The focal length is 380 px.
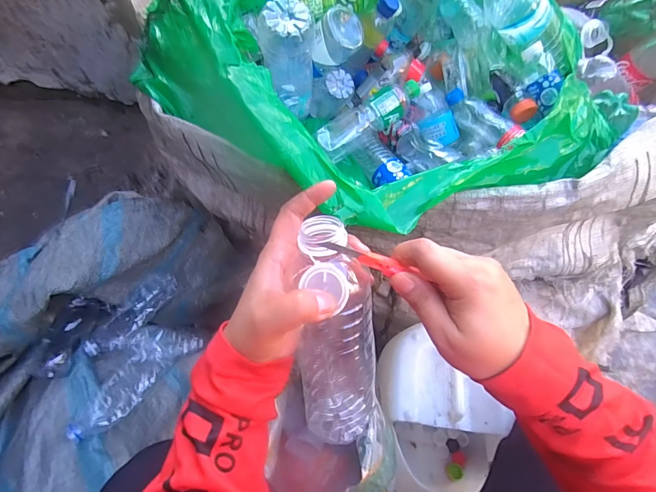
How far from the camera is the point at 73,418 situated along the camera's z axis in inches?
26.63

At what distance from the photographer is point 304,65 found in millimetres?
558

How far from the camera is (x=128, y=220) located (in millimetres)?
715

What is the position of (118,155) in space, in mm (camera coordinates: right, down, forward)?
(-743, -325, 1361)

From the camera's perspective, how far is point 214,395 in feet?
0.800

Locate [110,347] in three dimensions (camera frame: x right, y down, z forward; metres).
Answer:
(-0.416, 0.194, 0.740)

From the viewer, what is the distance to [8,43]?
3.864 ft

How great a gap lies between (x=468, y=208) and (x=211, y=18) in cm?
38.1

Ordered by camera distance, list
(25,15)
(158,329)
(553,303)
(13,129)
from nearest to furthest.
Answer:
(553,303) < (158,329) < (25,15) < (13,129)

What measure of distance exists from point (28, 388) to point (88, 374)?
0.102m

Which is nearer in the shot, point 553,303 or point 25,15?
point 553,303

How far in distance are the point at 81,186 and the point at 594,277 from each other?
1473 millimetres

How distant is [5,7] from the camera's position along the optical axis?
42.13 inches

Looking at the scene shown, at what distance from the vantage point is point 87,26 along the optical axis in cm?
113.6

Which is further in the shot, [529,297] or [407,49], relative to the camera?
[529,297]

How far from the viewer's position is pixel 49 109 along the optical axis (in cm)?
135.3

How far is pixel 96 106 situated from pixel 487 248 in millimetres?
1467

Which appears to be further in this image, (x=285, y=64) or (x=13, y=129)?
(x=13, y=129)

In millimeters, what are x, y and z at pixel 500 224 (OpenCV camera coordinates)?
(218, -27, 471)

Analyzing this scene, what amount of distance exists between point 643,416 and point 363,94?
1.912ft

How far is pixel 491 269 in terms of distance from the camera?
23.8 centimetres

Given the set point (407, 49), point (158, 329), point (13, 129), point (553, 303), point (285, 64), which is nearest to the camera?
point (285, 64)

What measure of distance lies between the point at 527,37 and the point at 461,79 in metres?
0.123
